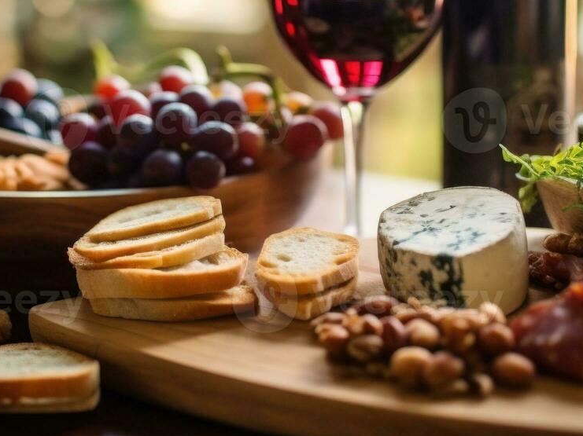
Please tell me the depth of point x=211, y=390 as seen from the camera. Roughly 75.0 centimetres from the viewpoint.
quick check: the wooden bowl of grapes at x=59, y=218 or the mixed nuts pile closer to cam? The mixed nuts pile is closest.
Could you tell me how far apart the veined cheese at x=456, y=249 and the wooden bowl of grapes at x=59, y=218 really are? Looks like 24.9 centimetres.
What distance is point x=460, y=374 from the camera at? The depth is 72.9 centimetres.
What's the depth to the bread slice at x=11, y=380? It's about 74.9 centimetres away.
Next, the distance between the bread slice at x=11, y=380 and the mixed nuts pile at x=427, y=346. My estimate is 20.3 centimetres.
